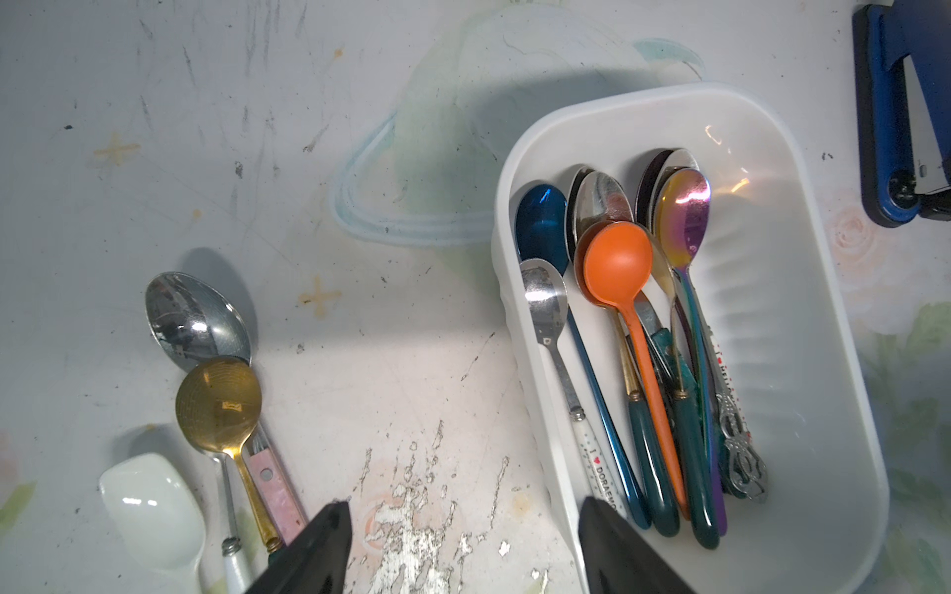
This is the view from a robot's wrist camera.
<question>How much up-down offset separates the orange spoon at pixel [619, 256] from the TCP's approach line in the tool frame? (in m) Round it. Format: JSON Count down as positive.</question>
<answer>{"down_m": -0.03}</answer>
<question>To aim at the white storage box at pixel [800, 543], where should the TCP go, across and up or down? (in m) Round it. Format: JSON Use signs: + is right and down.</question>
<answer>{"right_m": 0.18, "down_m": 0.10}</answer>
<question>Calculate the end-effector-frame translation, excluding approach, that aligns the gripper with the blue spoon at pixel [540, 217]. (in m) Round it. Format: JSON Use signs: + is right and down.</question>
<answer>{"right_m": 0.04, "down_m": -0.05}</answer>
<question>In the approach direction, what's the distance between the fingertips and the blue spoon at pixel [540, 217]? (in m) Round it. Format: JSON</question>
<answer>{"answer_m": 0.13}</answer>
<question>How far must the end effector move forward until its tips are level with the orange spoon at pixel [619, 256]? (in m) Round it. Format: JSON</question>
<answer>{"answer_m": 0.12}</answer>
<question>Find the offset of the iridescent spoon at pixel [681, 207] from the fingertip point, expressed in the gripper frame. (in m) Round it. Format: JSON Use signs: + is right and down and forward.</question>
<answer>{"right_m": 0.13, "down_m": -0.05, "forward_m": 0.14}</answer>
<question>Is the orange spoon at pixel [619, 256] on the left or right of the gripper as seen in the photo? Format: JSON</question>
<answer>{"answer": "right"}</answer>
